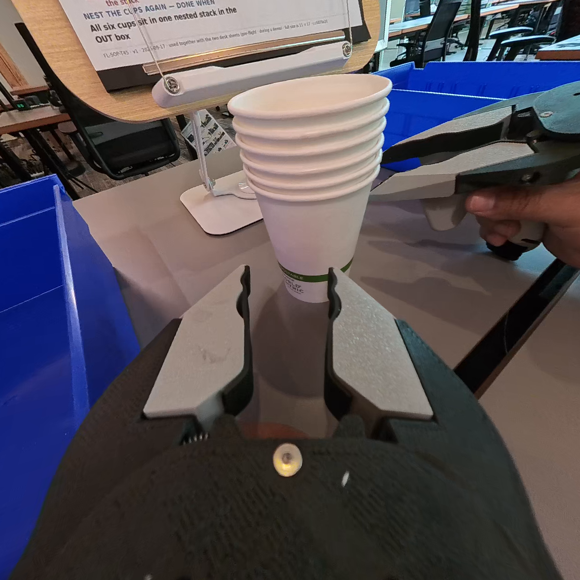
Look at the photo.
is the spot at [170, 32] nearer to camera compared to the spot at [417, 393]
Write 1 for yes and 0 for no.
0
Please tell me the depth of the spot at [113, 86] as seen from the camera.
About 198 millimetres
Compare the spot at [274, 291] with the spot at [453, 1]: which one is closer to the camera?
The spot at [274, 291]
Say whether the spot at [566, 522] is located less than 70 millimetres from the camera that shot this. Write 1 for yes and 0 for no.
0
how far away is the spot at [487, 130] from the camera in this shot
About 186 millimetres
